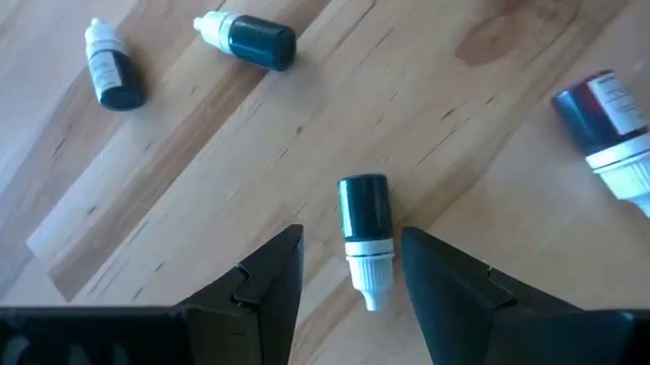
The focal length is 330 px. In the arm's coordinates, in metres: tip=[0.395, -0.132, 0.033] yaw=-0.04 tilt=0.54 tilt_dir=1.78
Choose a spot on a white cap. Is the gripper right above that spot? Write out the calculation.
White cap: pixel (372, 271)
Where the gripper would land: (359, 242)
Offset right in the image ≈ 0.004 m
Offset up in the image ≈ -0.010 m
Image right, in the arm's axes = (cos(yaw), sin(yaw)) = (cos(-0.04), sin(-0.04)) = (0.999, -0.040)
Image up, in the arm's axes = (-sin(yaw), cos(yaw)) = (0.040, 0.999)
Move = offset right * image right + offset up * image up = 0.004 * (0.999, -0.040) + (-0.010) * (0.040, 0.999) = (0.004, -0.010) m
Goal = tip + move = (0.395, -0.132) + (0.004, -0.010) = (0.399, -0.142) m
Length of the move = sqrt(0.004^2 + (-0.010)^2) = 0.011 m
Lined up (within 0.02 m)? 0.011 < 0.02, so yes
